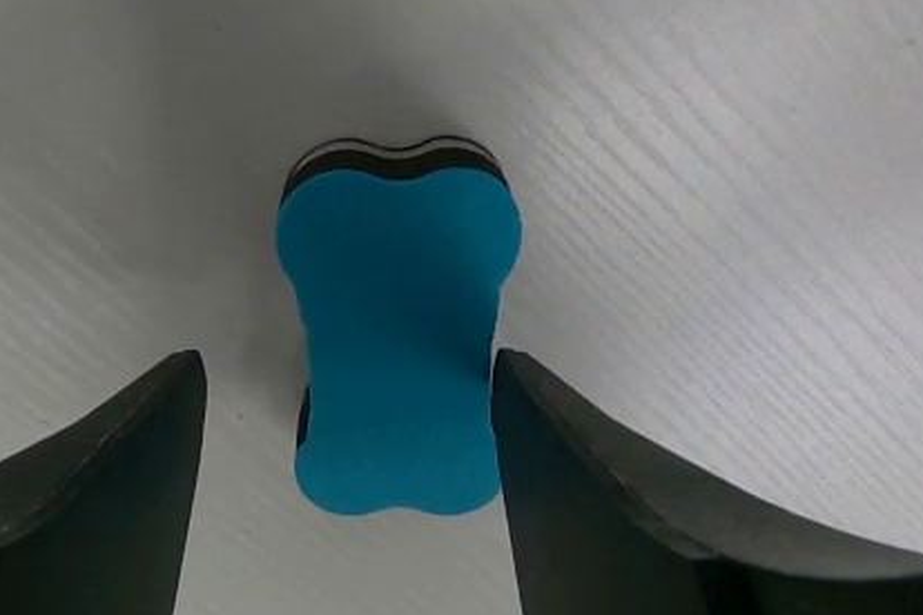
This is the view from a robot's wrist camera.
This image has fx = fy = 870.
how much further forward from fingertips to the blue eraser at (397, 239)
1.1 centimeters.
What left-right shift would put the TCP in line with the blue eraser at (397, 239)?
Right by 0.9 centimeters.
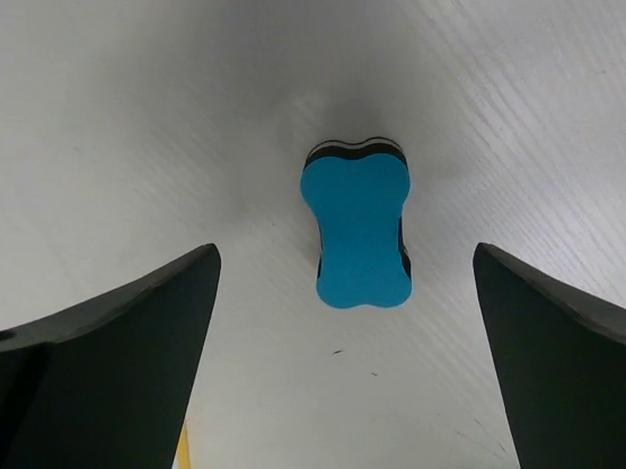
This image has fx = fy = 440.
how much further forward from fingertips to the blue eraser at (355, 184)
2.6 centimeters.
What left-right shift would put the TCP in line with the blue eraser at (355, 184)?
Right by 0.4 centimeters.
